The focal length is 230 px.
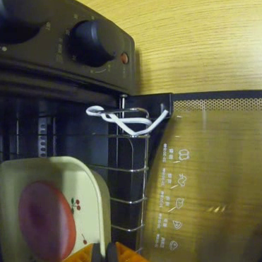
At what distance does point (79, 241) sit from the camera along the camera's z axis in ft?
0.508

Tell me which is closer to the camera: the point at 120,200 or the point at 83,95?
the point at 83,95

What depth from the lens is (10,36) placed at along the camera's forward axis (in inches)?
3.59

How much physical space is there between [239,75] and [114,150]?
0.129 meters

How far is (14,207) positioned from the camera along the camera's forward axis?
7.44 inches

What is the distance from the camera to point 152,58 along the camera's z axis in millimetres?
219

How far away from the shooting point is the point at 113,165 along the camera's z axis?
18.5 centimetres

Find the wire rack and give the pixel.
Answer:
(132, 174)

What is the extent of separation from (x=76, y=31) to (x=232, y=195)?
0.182 metres

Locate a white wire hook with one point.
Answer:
[126,124]

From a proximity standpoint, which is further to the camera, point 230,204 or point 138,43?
point 138,43

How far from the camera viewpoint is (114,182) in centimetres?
18.4

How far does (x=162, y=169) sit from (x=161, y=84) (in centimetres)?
9.0

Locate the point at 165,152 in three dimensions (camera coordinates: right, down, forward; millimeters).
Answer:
(32, 22, 208)

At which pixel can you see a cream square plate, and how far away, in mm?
[25, 188], 186 mm

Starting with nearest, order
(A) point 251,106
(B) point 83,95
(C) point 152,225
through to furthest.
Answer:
(B) point 83,95, (A) point 251,106, (C) point 152,225

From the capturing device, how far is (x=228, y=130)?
7.19 inches

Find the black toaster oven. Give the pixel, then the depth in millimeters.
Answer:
(40, 44), 107 millimeters

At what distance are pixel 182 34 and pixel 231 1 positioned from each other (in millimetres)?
69

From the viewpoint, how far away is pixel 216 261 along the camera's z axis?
0.172m

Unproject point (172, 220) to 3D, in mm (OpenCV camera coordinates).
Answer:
(41, 93, 197)
